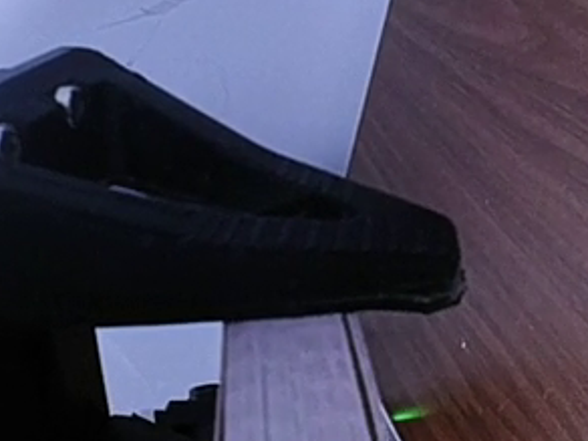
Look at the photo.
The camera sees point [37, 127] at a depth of 93 mm.
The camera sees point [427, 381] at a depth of 409 mm.
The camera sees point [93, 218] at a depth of 77 mm.
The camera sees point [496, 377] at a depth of 343 mm.
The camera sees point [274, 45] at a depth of 509 mm.
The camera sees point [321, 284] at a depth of 86 mm.
